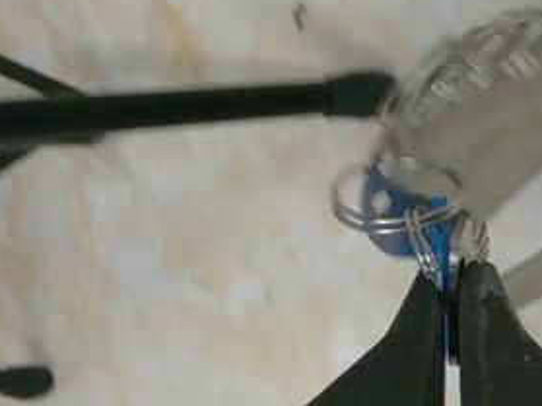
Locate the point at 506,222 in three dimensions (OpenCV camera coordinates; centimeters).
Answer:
(8.3, 0.7, 28.8)

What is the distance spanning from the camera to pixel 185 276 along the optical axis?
1.326 feet

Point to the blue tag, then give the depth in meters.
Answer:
[410,218], 0.137 meters

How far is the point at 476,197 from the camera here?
0.148m

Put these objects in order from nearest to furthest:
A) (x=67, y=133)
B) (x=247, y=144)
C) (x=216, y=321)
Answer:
1. (x=67, y=133)
2. (x=247, y=144)
3. (x=216, y=321)

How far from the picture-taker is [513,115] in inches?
6.13

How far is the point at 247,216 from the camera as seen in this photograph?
0.372 metres

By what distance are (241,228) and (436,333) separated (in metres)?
0.269

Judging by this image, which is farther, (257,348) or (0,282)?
(0,282)

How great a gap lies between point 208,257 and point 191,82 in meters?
0.078

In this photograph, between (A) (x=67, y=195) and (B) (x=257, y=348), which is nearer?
(B) (x=257, y=348)

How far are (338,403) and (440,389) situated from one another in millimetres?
13

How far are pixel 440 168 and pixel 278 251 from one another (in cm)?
22.2

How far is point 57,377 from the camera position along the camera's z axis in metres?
0.482

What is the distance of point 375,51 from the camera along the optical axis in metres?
0.315

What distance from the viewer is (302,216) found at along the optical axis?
1.154 ft

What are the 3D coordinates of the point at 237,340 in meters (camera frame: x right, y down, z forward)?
(-0.013, 0.061, 0.387)

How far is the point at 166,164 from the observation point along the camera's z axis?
1.317ft
